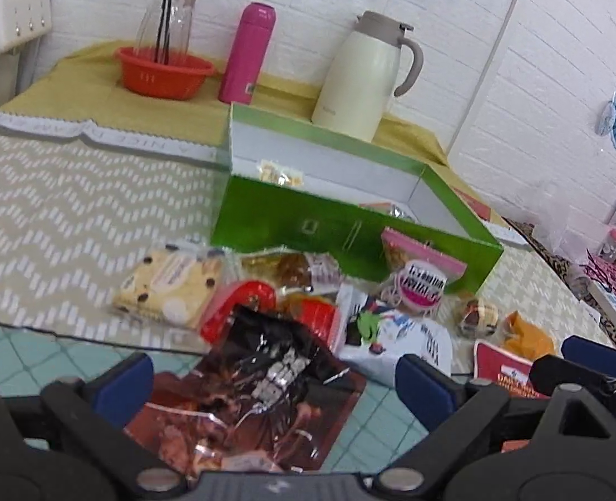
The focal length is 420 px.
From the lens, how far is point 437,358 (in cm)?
29.3

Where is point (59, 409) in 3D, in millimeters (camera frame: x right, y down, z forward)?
(-53, 34, 72)

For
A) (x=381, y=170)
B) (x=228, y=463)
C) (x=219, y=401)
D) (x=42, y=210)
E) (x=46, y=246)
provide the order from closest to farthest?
(x=228, y=463)
(x=219, y=401)
(x=46, y=246)
(x=42, y=210)
(x=381, y=170)

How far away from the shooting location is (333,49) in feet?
2.61

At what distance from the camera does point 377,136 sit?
0.91m

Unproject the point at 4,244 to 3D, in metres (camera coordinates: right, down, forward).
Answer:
(-0.220, -0.006, 0.242)

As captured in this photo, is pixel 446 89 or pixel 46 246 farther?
pixel 446 89

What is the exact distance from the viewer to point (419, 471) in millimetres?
62

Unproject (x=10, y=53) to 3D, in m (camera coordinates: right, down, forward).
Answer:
(-0.502, -0.343, 0.513)

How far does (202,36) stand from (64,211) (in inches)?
22.65

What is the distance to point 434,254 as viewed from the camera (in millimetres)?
345

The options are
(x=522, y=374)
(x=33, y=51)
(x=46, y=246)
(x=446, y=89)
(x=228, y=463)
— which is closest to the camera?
(x=228, y=463)

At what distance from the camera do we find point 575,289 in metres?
0.87

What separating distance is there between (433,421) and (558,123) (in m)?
1.20

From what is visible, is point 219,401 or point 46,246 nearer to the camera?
point 219,401

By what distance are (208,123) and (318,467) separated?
0.52 metres

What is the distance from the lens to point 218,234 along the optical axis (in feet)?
1.07

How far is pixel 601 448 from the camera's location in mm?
57

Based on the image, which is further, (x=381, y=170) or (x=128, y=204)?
(x=381, y=170)

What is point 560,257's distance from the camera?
3.203 ft

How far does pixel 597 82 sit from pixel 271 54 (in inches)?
37.89

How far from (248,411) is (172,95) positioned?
1.881 feet

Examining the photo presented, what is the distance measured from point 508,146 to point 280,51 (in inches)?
25.89
